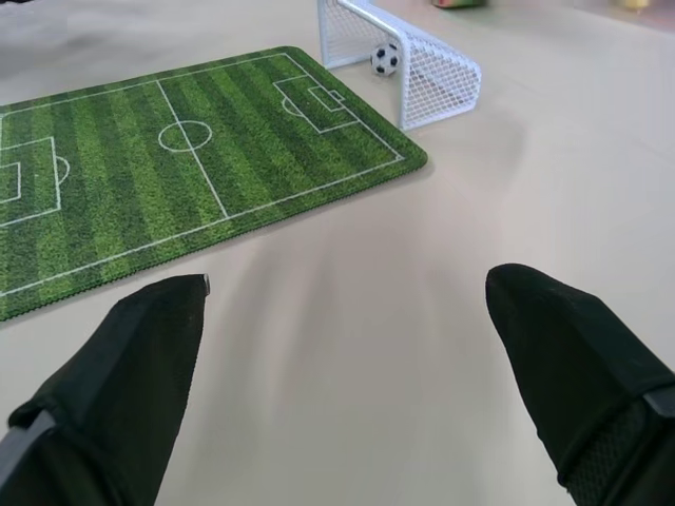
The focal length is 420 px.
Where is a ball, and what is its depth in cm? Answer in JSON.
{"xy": [385, 58], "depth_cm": 29.4}
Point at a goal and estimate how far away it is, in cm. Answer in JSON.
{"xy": [444, 69], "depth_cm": 24.7}
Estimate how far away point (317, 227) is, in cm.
19.7
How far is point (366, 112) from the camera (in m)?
0.270
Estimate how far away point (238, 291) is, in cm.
17.1
